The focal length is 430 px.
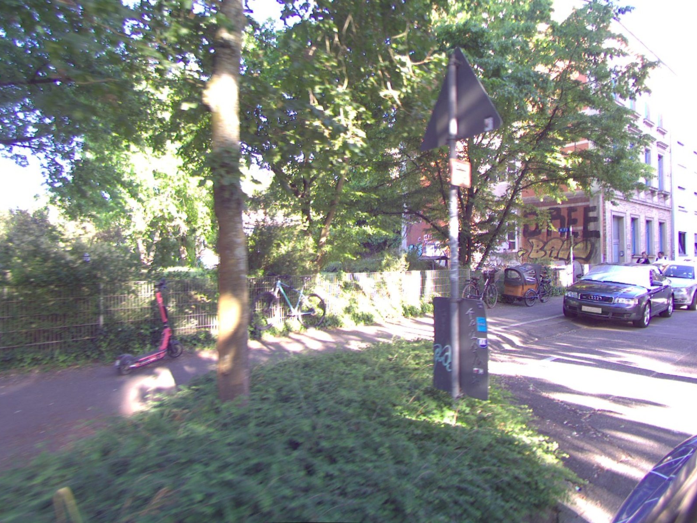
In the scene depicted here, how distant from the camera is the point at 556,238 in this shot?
21.2 metres

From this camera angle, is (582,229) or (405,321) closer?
(405,321)

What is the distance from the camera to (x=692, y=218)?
29488mm

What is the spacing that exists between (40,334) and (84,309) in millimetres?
1201

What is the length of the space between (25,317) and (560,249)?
21.1 meters

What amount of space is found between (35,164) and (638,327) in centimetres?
1786

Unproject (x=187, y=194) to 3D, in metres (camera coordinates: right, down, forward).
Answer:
(-12.56, -5.04, 32.69)

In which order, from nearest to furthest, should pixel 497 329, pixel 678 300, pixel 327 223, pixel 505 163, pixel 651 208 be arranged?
1. pixel 497 329
2. pixel 327 223
3. pixel 678 300
4. pixel 505 163
5. pixel 651 208

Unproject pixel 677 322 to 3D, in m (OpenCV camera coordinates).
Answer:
(7.90, 1.42, 11.09)

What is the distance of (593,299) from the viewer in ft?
35.3

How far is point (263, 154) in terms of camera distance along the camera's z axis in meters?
4.26

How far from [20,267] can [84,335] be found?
131cm

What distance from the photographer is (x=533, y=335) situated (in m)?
9.33

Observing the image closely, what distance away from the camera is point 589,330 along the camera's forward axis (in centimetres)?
1002

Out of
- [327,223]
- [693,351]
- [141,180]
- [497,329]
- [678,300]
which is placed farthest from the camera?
[141,180]

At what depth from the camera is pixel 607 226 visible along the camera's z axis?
1993cm

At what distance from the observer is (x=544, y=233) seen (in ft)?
71.0

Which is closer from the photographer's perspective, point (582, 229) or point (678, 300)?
point (678, 300)

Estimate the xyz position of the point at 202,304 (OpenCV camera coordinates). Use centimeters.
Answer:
(-293, 83, 849)

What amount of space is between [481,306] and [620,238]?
1251 cm

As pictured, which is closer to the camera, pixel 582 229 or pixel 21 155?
pixel 21 155

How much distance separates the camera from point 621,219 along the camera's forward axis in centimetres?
2161

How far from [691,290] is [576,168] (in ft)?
17.4
